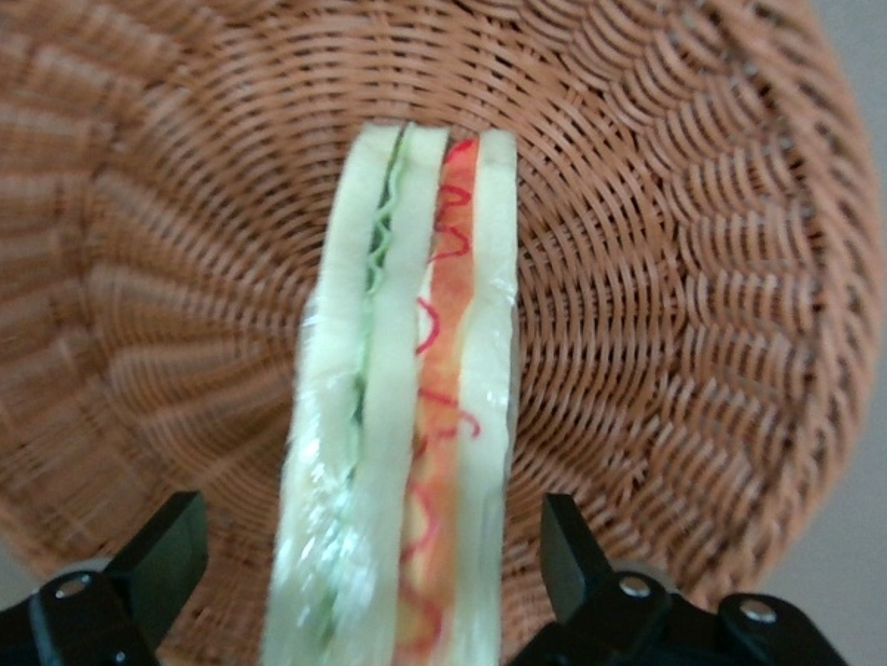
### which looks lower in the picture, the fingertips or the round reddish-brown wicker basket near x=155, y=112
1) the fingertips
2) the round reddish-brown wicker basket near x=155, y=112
1)

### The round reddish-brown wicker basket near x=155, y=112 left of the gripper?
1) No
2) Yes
2)

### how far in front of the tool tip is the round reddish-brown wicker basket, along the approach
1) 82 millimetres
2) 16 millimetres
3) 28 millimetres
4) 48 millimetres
4)

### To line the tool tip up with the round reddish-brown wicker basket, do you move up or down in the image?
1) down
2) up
2)

